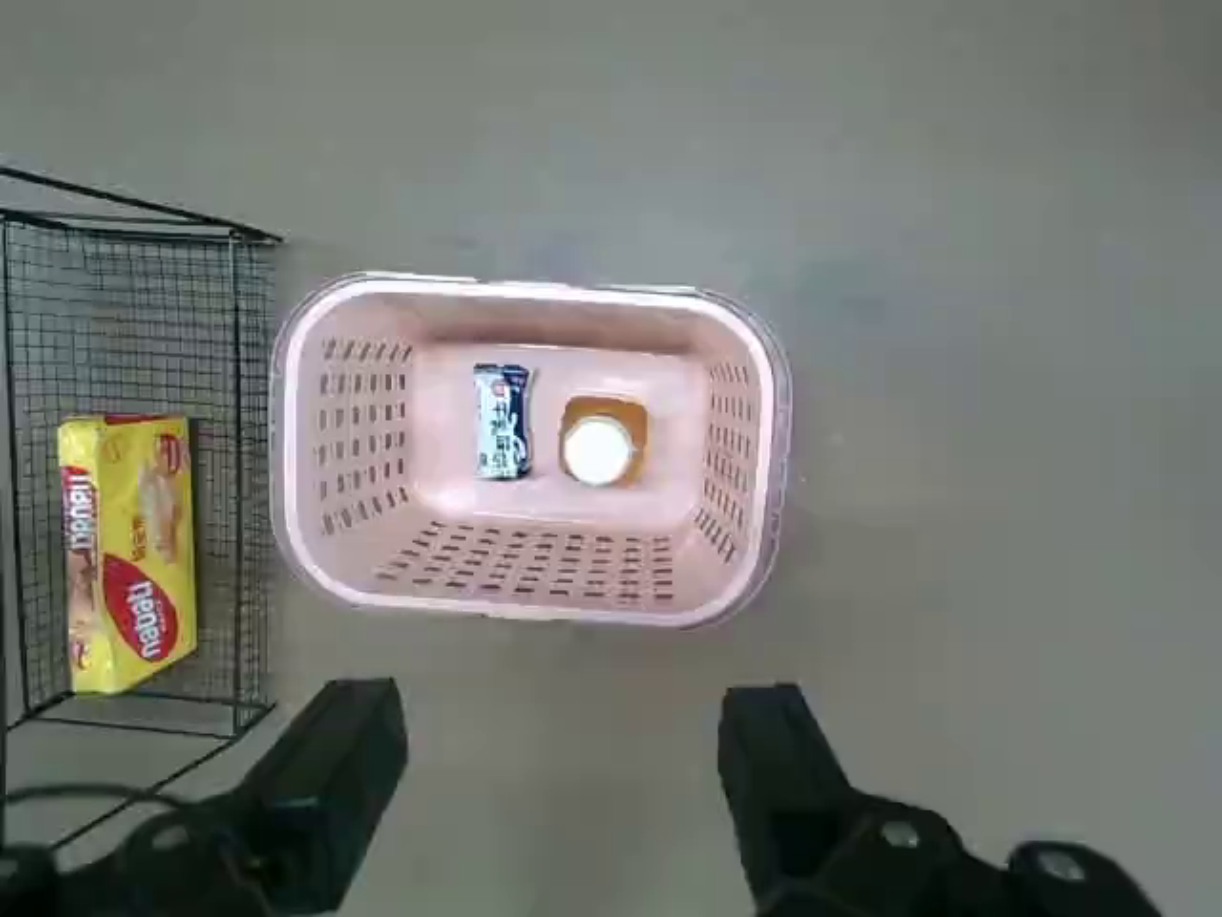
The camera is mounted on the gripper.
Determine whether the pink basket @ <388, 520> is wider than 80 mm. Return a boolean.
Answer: true
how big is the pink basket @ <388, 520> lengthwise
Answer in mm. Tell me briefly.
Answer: That's around 295 mm.
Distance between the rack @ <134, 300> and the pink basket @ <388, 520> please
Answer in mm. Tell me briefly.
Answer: It comes to 290 mm.
